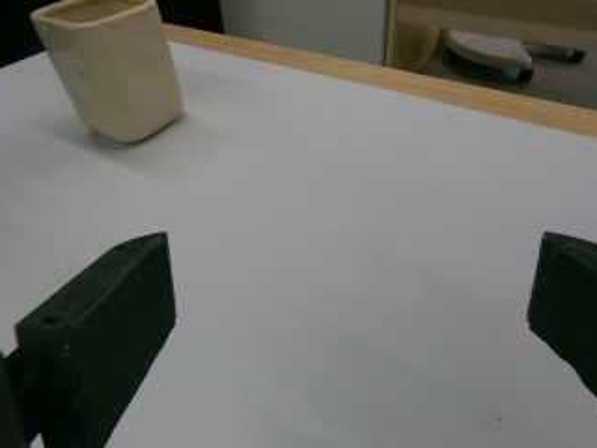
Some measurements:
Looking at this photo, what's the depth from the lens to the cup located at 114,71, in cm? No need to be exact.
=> Approximately 33 cm
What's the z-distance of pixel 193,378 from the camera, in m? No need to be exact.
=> Approximately 0.21 m
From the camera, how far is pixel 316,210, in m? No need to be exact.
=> Approximately 0.30 m
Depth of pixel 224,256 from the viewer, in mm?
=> Approximately 273 mm
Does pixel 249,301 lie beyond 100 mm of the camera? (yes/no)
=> Yes
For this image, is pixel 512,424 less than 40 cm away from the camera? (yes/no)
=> Yes
